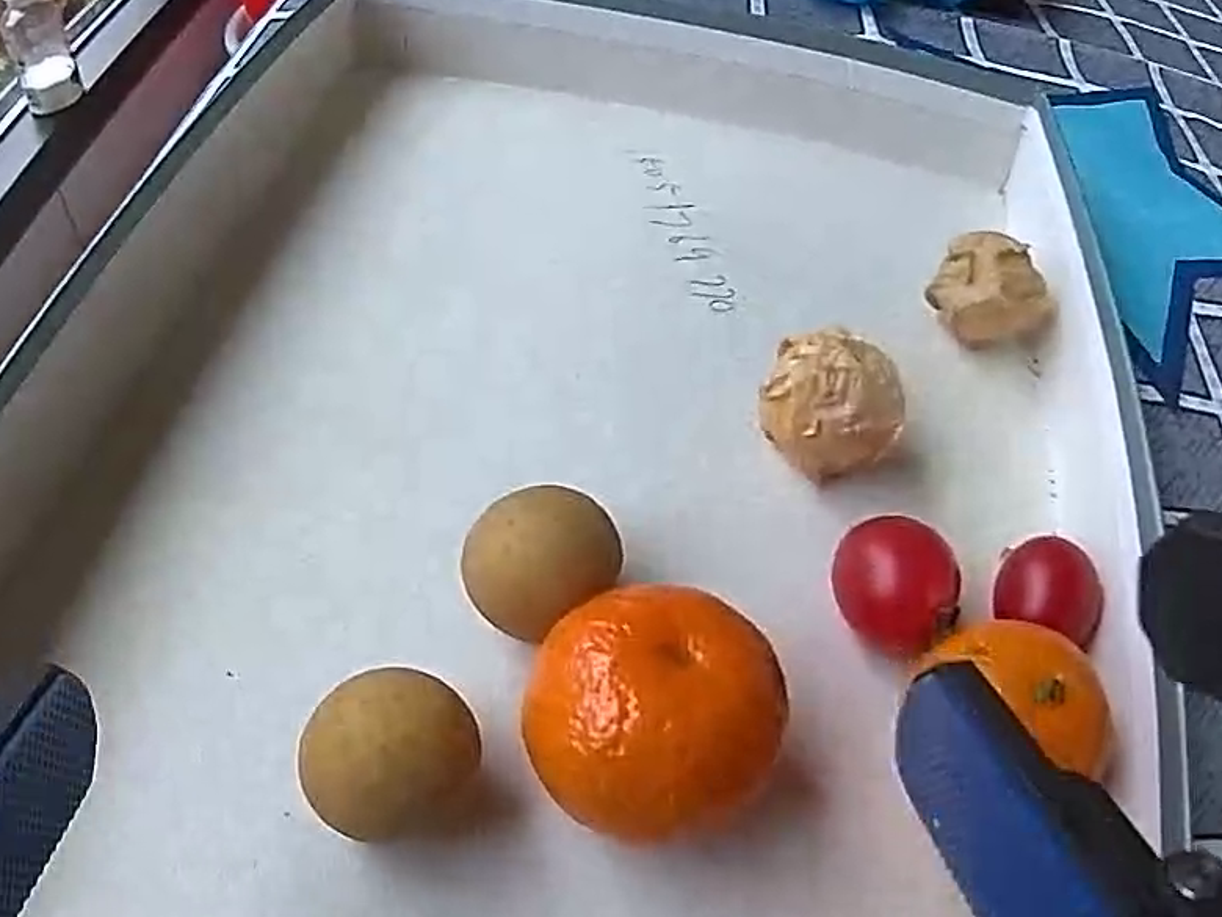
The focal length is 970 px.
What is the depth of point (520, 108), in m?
0.27
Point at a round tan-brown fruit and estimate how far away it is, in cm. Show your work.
Position in the image: (539, 547)
Edge pixels: (473, 603), (600, 508)
Size in pixels = √((600 − 473)² + (603 − 508)²) = 159 px
Actual size ≈ 2.5 cm
Depth = focal length × actual size / size in pixels = 970 × 2.5 / 159 = 15.3 cm
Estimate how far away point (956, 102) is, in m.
0.24
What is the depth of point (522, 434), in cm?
19.3
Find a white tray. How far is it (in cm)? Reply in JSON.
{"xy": [392, 286], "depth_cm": 22.0}
